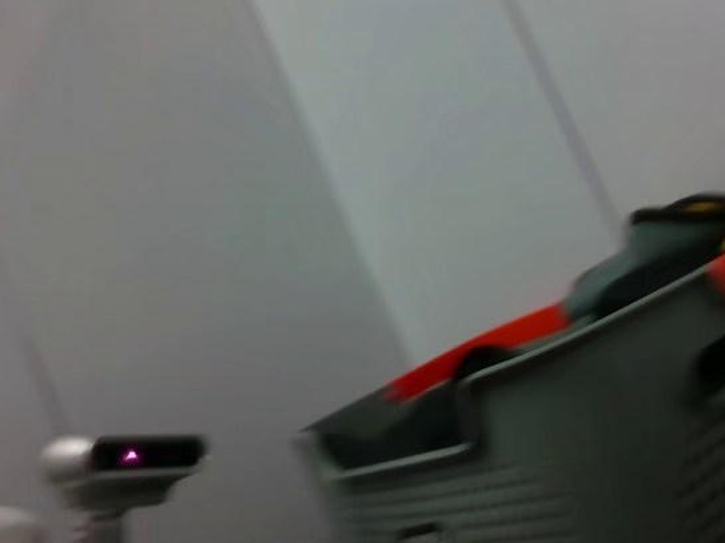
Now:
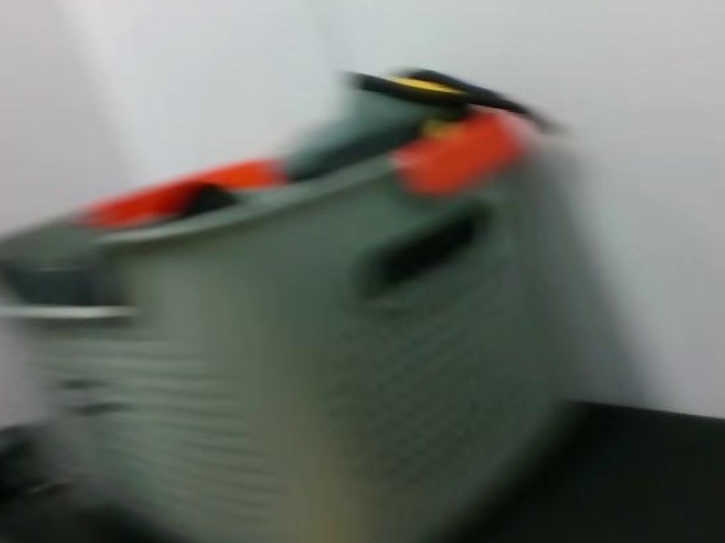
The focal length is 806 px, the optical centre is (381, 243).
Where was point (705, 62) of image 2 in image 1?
out of view
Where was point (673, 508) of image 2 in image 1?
out of view
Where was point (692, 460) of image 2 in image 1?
out of view
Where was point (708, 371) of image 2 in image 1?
out of view
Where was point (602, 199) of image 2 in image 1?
out of view
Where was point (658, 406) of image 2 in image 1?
out of view
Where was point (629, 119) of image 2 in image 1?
out of view
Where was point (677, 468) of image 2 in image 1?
out of view
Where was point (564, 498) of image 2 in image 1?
out of view
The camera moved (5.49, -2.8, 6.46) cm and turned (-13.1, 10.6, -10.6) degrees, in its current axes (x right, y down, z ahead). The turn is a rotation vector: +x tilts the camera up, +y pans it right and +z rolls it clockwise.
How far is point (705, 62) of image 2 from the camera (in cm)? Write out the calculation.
Match in image 1: out of view, so can't triangulate
Estimated depth ≈ 44.0 cm
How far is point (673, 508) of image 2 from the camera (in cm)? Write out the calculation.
Match in image 1: out of view, so can't triangulate
Estimated depth ≈ 43.9 cm
